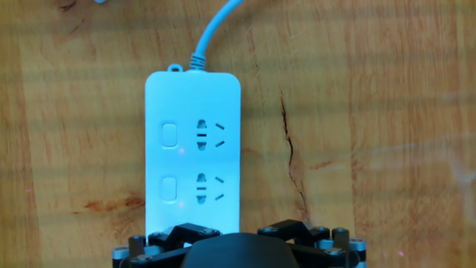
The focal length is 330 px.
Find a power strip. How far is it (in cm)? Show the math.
Pixel: (192, 97)
Edges: (146, 150), (239, 150)
Apparent size = 239 - 146 = 93 px
Actual size ≈ 7.3 cm
Distance from the camera = focal length * actual size / apparent size = 330 * 7.3 / 93 = 25.9 cm
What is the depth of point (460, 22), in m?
0.300
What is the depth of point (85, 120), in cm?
28.5
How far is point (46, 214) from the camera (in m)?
0.288
